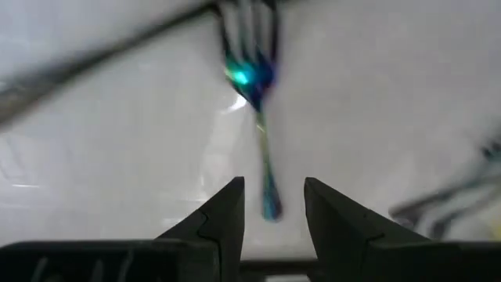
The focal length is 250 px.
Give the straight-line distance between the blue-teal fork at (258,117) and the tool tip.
40 millimeters
